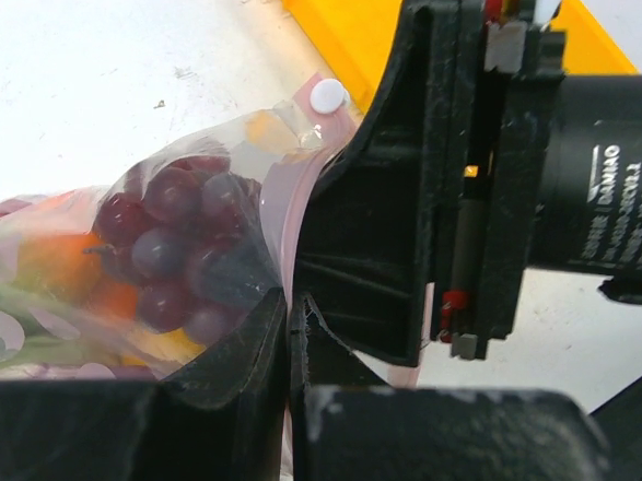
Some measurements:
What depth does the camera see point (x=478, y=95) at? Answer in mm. 110mm
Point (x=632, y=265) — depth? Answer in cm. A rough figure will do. 12cm
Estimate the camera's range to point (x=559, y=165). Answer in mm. 113mm
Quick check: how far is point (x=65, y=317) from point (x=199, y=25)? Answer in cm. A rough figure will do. 35cm
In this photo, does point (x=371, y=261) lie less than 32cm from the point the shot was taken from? yes
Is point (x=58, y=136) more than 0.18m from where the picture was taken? yes
